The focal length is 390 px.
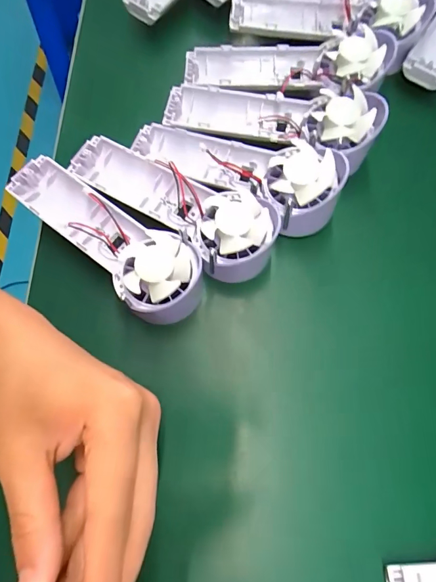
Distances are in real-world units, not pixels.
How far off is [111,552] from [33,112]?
1333 millimetres

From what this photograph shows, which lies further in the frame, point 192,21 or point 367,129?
point 192,21

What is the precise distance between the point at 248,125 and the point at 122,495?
0.878 feet

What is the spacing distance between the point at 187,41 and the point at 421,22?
0.244 metres

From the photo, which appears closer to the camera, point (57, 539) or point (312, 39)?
point (57, 539)

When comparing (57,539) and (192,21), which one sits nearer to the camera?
(57,539)

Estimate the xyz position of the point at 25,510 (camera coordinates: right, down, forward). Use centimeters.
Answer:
(-7.9, 9.0, 15.8)

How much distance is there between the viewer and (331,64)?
0.346m

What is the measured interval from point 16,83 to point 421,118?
124.3cm

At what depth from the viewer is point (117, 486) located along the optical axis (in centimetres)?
16.1

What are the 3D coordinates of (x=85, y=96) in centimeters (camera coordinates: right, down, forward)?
(-22.9, -33.5, 66.5)

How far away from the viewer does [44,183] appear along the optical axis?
314 millimetres

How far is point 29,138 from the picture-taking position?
120.2cm

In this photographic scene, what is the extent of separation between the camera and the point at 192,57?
0.351m

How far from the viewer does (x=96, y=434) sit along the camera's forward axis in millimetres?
166

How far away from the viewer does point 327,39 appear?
0.351 metres

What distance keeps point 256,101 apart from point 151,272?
0.186 meters

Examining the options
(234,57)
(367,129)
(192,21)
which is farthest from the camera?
(192,21)

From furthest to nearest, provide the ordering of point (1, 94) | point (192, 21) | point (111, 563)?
point (1, 94) → point (192, 21) → point (111, 563)

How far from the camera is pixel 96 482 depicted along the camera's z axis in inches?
6.33

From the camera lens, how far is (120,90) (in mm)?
616

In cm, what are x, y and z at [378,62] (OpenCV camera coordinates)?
(13.7, -19.5, 32.8)

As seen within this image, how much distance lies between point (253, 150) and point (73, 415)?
0.242 metres
